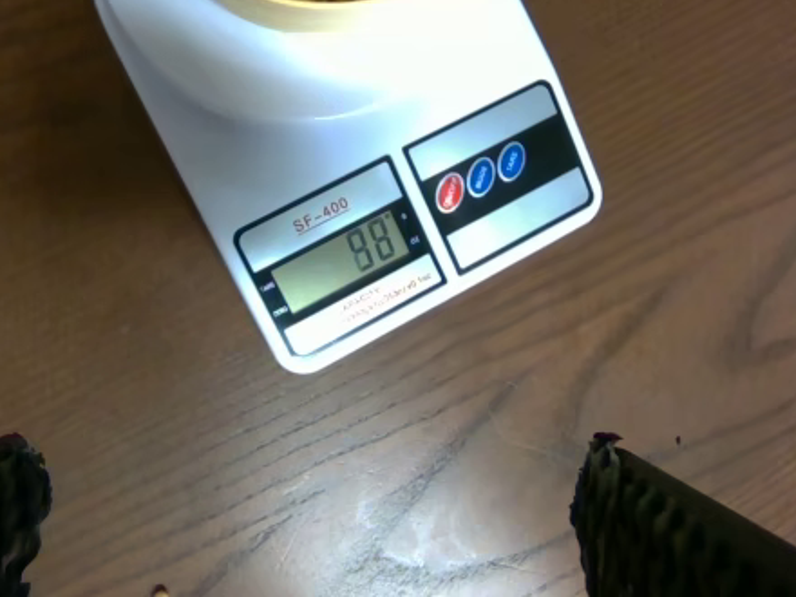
(1) How far forward along the gripper's axis does the white scale at pixel [377, 151] sit relative to the gripper's fingertips?
(A) 1.4 inches
(B) 12.4 inches
(C) 5.9 inches
(D) 2.8 inches
Solution: (C)
(2) How far forward along the gripper's axis does the pale-yellow bowl at pixel [288, 15] sit relative to the gripper's fingertips?
(A) 7.5 inches
(B) 4.9 inches
Solution: (B)
(3) Tell me whether the white scale at pixel [377, 151] sits left of the fingers.
(A) Yes
(B) No
Solution: (B)
